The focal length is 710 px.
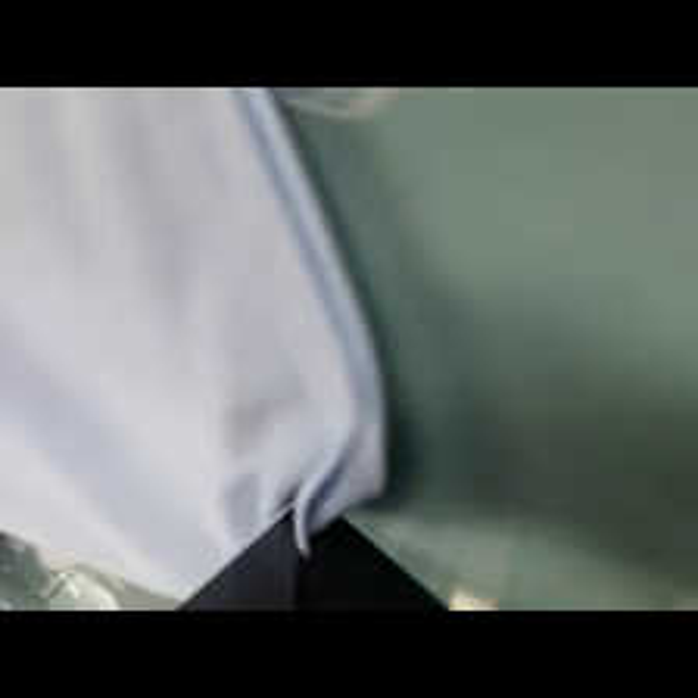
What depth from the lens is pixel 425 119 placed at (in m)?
0.109

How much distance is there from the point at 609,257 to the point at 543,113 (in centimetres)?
2.3

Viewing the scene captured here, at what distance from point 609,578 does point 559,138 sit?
3.45 inches

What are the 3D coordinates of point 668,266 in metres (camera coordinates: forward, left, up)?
(0.101, -0.051, 0.017)

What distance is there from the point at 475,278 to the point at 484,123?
0.026 metres

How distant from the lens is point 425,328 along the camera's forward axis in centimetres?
13.4

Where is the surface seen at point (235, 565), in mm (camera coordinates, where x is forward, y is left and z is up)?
(151, 14, -38)

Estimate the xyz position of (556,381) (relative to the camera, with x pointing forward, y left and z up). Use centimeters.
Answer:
(12.3, -4.4, 0.1)

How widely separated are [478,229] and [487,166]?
1.1 cm

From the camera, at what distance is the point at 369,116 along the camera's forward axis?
0.376 feet

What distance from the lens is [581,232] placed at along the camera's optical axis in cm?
10.5

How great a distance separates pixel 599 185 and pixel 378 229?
39 millimetres

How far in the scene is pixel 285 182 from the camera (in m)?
0.132

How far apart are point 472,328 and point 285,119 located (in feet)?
0.161

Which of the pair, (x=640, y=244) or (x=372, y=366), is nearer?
(x=640, y=244)

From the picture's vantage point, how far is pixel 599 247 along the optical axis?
4.14 inches

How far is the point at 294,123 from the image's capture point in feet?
0.406

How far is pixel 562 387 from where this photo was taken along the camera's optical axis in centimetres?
12.3

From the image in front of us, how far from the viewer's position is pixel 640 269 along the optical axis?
0.104 metres

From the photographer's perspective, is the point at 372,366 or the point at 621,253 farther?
the point at 372,366
